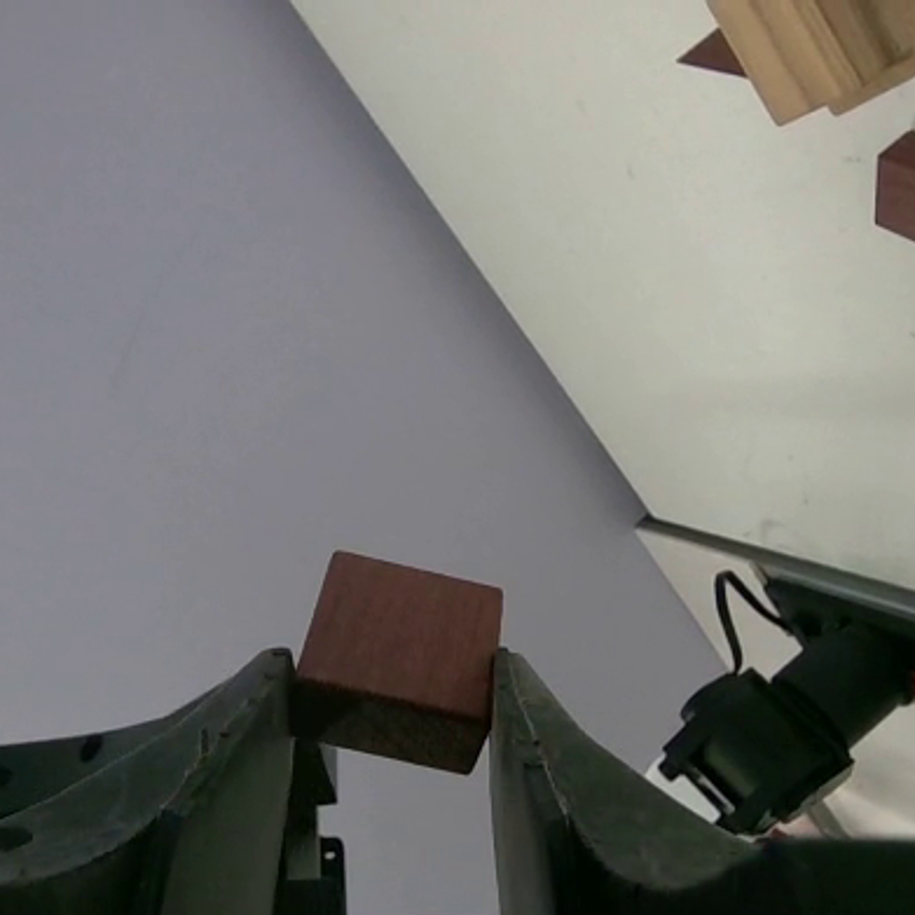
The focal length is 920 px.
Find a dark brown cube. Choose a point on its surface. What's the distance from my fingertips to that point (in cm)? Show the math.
Where the fingertips would meet: at (392, 671), depth ~ 14.9 cm
Dark brown cube: at (398, 649), depth ~ 14.3 cm
Forward = object depth - fingertip depth = 14.3 - 14.9 = -0.6 cm
Right of the fingertips ~ 0.1 cm
Down from the fingertips ~ -0.4 cm
Straight-line distance = sqrt(forward**2 + right**2 + down**2) = sqrt((-0.6)**2 + 0.1**2 + (-0.4)**2) = 0.7 cm
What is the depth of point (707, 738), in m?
0.545
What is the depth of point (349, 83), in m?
0.684
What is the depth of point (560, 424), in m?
0.817
